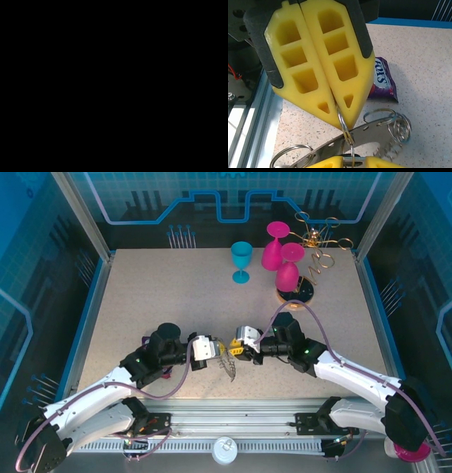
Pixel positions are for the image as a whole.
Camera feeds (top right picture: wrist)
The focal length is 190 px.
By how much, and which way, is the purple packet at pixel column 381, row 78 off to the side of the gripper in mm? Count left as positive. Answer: -60
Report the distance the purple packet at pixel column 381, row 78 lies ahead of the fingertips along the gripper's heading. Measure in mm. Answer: 293
